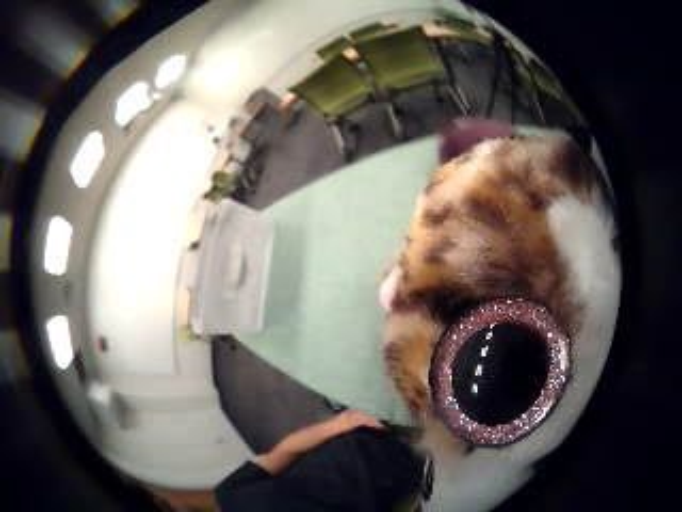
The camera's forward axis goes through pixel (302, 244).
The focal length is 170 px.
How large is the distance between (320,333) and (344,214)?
220mm

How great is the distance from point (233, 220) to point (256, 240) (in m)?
0.07

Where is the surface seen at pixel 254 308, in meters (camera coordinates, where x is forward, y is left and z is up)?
(0.358, 0.111, -0.146)

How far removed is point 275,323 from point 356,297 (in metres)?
0.20

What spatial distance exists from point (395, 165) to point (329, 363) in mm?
356

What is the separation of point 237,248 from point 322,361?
29.0 centimetres

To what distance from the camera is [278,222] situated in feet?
1.44

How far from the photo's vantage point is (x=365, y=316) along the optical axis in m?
0.22

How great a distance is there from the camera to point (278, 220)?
0.44 metres

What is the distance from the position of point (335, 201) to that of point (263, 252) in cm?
21.1

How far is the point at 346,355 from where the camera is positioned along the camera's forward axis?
22.6cm

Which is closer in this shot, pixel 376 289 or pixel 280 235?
pixel 376 289

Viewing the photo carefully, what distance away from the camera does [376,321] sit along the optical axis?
0.690 ft

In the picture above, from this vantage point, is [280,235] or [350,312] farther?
[280,235]

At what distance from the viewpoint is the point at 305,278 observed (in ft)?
1.07

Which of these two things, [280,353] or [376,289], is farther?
[280,353]

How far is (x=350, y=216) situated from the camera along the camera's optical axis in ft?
0.93

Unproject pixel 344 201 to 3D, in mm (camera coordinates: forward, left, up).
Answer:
(302, -78, 82)

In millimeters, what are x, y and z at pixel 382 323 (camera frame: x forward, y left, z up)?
(203, -111, -110)

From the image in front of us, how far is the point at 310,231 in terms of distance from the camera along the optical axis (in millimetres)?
349

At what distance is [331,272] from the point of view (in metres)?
0.29
